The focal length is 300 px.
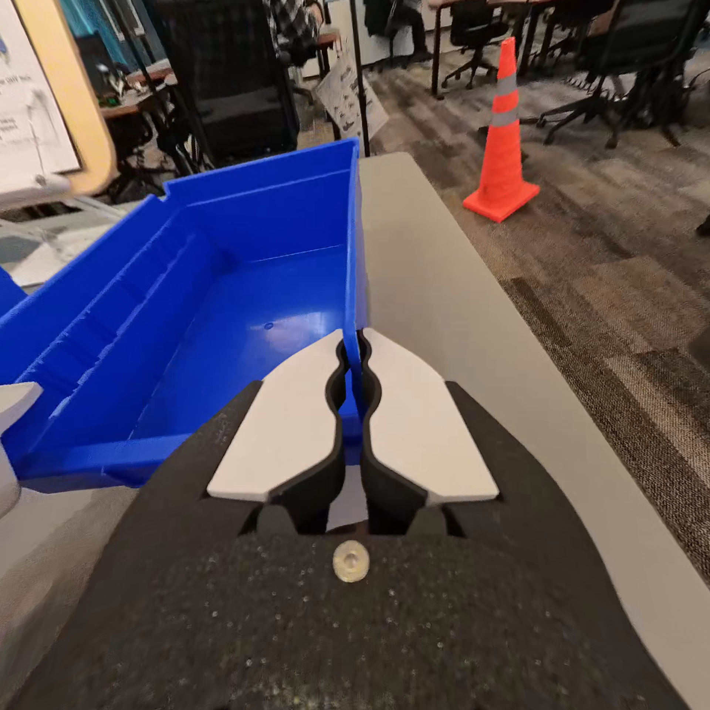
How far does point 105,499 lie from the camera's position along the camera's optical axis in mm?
227

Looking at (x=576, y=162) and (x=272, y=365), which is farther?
(x=576, y=162)

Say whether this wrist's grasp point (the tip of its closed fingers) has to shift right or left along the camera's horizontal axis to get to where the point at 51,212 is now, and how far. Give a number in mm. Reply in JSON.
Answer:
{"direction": "left", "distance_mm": 2503}

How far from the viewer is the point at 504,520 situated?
0.193 ft

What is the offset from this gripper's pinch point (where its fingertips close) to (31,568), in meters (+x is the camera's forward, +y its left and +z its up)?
(0.060, 0.220, -0.156)

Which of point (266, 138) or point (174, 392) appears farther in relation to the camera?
point (266, 138)

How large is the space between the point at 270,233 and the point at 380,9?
604.8cm

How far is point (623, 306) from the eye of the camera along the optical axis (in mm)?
1171

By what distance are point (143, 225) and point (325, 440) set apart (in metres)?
0.307

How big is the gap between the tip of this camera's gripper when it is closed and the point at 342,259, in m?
0.208

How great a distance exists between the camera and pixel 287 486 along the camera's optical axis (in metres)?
0.064

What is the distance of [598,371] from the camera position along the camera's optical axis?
3.324ft

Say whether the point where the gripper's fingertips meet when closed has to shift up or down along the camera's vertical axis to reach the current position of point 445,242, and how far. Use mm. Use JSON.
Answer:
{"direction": "up", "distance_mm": 135}

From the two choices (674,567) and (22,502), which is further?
(22,502)

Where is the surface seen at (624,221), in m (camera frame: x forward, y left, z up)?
(1.505, -1.363, 0.675)

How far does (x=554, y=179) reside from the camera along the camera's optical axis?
1865 millimetres

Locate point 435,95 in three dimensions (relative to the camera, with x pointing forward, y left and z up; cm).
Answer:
(343.6, -92.8, 299.2)

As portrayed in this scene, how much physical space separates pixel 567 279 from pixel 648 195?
91.6 cm

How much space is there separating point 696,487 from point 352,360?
1153mm

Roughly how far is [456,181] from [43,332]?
2.364 meters

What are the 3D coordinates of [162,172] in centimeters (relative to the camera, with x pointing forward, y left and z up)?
(264.5, 170.6, 162.4)

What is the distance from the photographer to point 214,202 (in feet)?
1.049

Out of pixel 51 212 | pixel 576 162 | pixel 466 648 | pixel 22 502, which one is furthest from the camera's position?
pixel 51 212

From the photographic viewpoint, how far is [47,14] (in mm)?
305

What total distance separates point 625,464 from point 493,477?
3.559ft

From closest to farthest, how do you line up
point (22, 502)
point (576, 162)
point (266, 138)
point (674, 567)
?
point (674, 567)
point (22, 502)
point (266, 138)
point (576, 162)

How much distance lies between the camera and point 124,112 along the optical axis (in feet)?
5.738
